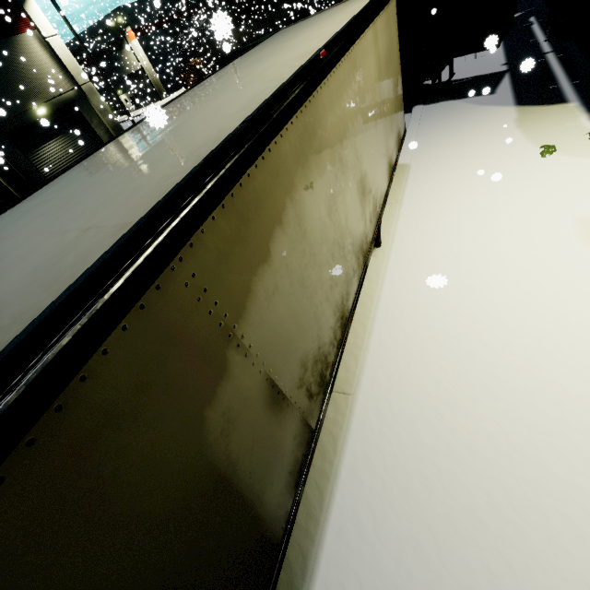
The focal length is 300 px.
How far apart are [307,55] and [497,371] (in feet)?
14.6

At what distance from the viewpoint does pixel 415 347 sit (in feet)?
14.9

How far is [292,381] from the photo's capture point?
8.79 feet

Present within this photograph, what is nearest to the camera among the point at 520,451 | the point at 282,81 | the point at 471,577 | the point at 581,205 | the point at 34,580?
the point at 34,580

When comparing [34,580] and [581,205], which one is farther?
[581,205]

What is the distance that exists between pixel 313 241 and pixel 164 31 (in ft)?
206

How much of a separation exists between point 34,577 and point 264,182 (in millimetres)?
2238

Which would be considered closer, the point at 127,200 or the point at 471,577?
the point at 127,200

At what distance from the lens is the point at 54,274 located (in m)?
1.33

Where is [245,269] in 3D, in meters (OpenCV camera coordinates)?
(-0.34, -0.17, 2.01)

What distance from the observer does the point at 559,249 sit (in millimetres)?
4852

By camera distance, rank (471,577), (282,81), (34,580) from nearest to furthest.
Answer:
(34,580), (282,81), (471,577)

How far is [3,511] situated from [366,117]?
5.20 m

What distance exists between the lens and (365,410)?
4.16 meters

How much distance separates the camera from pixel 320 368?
10.6 ft

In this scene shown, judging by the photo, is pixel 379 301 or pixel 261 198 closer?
pixel 261 198

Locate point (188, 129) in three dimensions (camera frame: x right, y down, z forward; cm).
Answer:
(-92, -144, 256)

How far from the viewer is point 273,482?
96.4 inches

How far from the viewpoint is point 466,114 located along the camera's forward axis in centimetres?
909

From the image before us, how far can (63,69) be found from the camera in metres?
18.8

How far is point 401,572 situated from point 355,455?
1.15m

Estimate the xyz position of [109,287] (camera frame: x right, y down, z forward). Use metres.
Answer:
(-0.78, -0.03, 1.23)

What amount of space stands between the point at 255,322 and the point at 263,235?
25.1 inches
